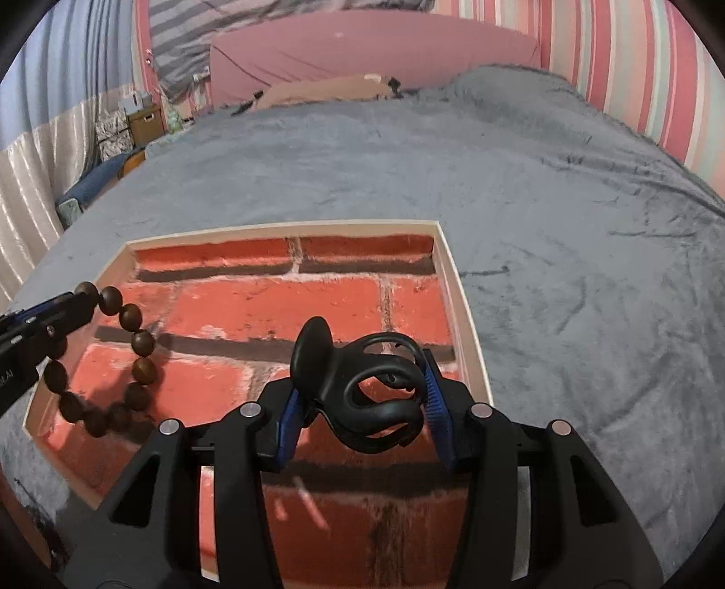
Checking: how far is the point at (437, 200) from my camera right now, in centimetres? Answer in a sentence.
Seen from the camera, the point at (437, 200) lies at a depth of 31.4 cm.

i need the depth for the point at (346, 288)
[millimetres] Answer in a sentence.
The camera is separated from the point at (346, 288) by 212 mm.

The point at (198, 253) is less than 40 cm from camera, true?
Yes.

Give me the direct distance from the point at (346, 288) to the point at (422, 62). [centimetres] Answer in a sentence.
The distance from the point at (346, 288) to the point at (422, 62) is 154.7 cm.

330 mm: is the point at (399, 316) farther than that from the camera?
No.

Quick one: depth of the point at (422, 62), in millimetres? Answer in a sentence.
The point at (422, 62) is at a depth of 1114 mm.

